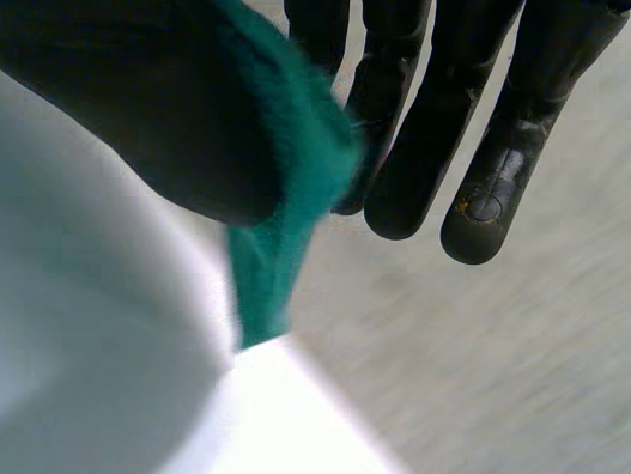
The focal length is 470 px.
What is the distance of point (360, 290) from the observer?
0.61 metres

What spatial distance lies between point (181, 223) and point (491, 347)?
1.428 ft

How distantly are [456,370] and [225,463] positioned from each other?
32.1cm

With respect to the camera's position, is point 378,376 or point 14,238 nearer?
point 14,238

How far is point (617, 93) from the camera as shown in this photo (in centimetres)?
53.2

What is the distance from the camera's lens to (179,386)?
0.43m

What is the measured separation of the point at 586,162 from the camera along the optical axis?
1.788 ft

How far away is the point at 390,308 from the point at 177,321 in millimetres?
265

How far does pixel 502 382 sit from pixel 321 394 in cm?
23.3

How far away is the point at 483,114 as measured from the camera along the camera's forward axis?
559 mm

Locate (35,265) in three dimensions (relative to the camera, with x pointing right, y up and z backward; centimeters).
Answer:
(-23.5, -2.4, -39.9)

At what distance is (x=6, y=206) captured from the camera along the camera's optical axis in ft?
1.36

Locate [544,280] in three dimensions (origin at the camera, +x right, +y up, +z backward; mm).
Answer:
(279, -53, -566)

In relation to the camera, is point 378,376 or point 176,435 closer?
point 176,435

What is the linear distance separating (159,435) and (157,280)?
6.87 inches

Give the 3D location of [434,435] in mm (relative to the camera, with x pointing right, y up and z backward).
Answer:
(156, -261, -609)

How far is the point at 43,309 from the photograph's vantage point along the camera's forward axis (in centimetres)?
38.0

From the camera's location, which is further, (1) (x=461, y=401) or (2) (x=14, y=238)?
(1) (x=461, y=401)

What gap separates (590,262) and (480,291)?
133 mm

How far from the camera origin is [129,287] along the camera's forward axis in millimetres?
468

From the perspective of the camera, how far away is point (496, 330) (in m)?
0.58
